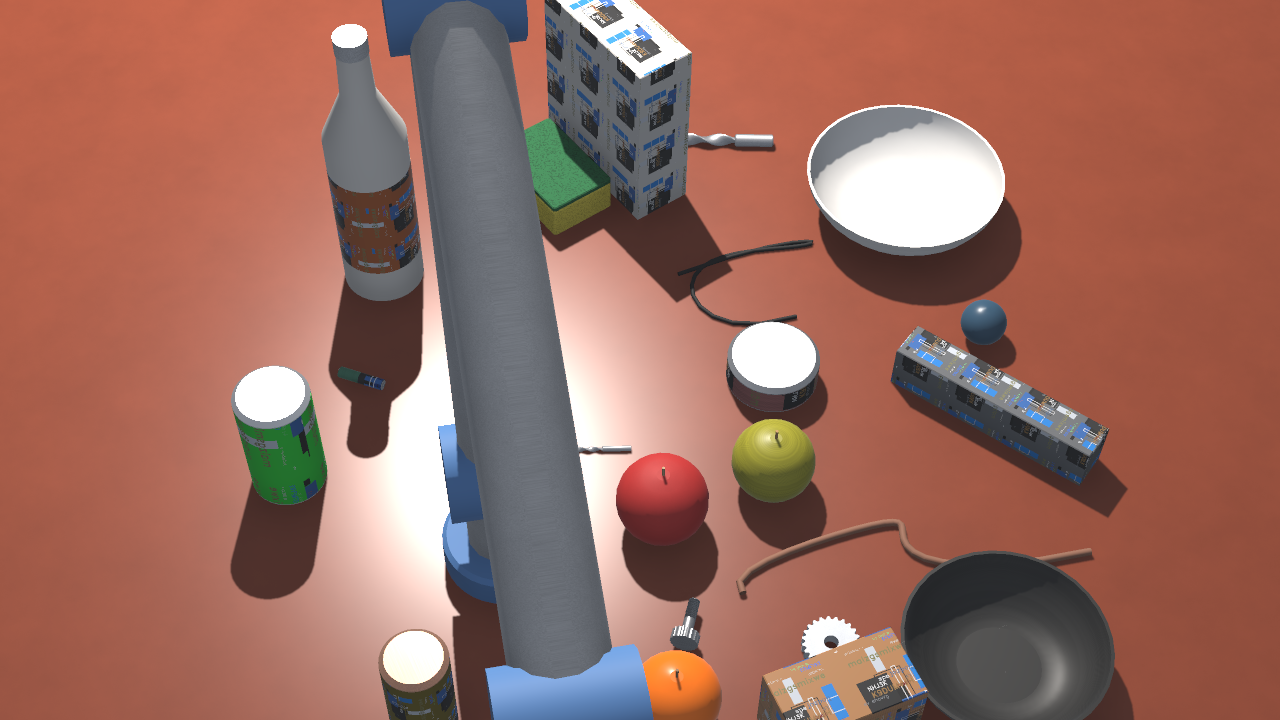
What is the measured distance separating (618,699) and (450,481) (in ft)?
1.458

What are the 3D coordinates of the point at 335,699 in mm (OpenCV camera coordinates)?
(-248, 276, 1471)

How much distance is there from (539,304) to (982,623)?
0.621m

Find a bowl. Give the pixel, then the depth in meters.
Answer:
(1007, 639), 1.508 meters

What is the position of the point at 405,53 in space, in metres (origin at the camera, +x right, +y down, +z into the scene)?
(-0.148, -0.193, 1.139)

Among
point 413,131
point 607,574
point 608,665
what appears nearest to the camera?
point 608,665

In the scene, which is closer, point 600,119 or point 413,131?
point 600,119

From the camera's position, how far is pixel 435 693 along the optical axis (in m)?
1.346

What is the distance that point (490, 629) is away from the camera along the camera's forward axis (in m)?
1.513

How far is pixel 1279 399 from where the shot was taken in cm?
167.3

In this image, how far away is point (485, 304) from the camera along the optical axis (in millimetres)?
1062

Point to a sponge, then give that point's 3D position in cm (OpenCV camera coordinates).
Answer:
(564, 178), at (-7.4, -17.9, 178.1)

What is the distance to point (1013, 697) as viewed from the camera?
1475 millimetres

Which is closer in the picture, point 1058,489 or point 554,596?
point 554,596

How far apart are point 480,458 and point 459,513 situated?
0.382 metres

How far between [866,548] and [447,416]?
15.64 inches

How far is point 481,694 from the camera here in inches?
58.09

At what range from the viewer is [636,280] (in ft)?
5.752

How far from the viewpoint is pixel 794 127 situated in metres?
1.886
